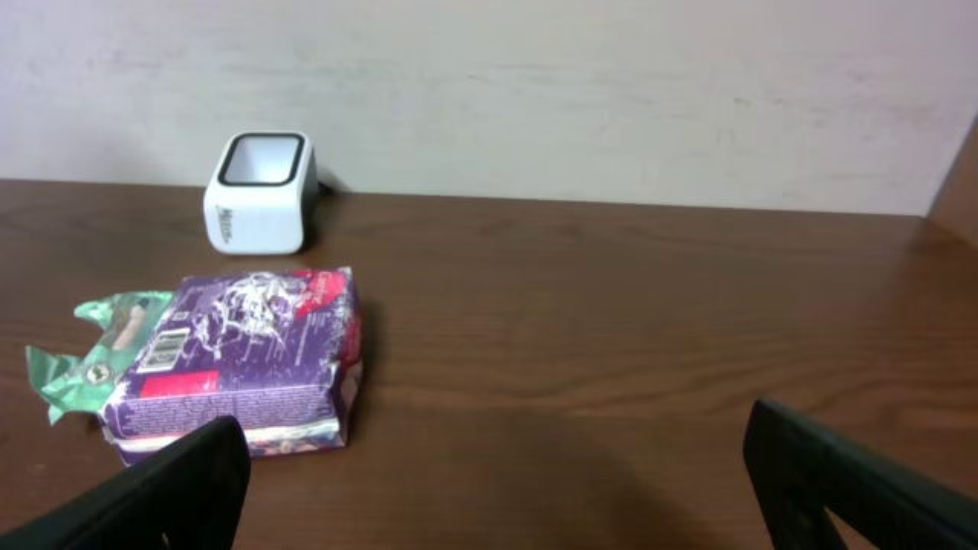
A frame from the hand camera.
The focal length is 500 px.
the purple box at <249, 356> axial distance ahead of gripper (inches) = 6.0
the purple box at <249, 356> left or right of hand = left
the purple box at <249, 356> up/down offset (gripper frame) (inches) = down 3.2
